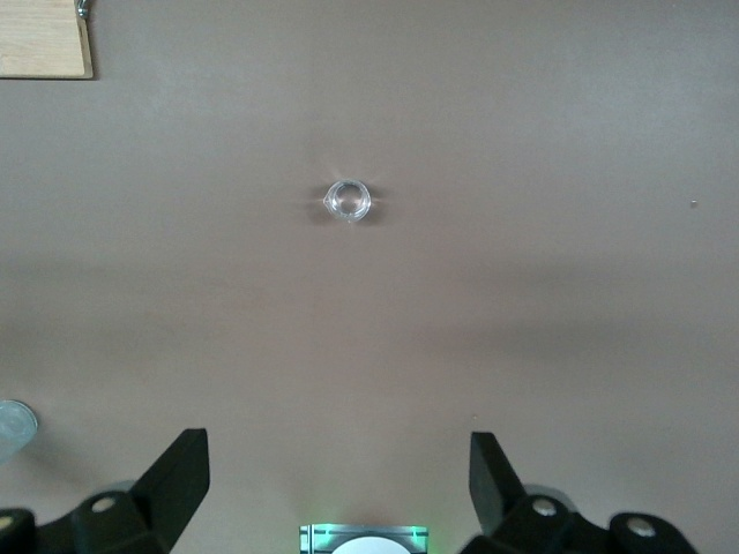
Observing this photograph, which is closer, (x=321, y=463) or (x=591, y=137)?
(x=591, y=137)

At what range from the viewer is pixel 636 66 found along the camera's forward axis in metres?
0.51

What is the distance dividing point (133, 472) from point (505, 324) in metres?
0.58

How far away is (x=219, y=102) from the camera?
521 millimetres

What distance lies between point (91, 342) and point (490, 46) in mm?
630

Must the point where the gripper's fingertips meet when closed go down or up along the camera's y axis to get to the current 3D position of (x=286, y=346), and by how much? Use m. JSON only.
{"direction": "down", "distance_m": 0.032}

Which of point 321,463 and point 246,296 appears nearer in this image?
point 246,296

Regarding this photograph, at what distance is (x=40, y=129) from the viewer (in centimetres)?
52.8

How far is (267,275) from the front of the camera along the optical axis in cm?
57.6

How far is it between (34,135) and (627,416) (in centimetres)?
85.8

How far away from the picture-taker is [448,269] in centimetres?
57.5

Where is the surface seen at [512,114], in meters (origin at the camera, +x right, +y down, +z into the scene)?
(0.165, -0.194, 0.526)

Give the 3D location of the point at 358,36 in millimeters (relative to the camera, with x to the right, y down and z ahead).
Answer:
(-16, -275, 503)

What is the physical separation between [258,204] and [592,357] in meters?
0.49

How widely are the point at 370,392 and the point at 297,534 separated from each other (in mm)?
269

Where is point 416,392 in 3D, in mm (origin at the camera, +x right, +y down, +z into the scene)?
(61, 159, 620)

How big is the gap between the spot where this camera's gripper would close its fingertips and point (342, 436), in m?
0.50

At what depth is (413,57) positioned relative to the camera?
509 millimetres

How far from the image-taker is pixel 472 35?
50.4 cm

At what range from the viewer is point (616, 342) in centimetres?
60.1

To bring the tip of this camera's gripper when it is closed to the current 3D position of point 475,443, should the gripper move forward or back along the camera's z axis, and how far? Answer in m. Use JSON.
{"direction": "back", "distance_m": 0.024}

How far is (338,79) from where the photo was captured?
0.52 m

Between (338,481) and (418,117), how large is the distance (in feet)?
1.70

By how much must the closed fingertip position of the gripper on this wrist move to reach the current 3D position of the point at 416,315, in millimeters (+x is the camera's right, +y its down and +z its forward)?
(69, -11, 427)

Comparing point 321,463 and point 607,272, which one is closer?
point 607,272
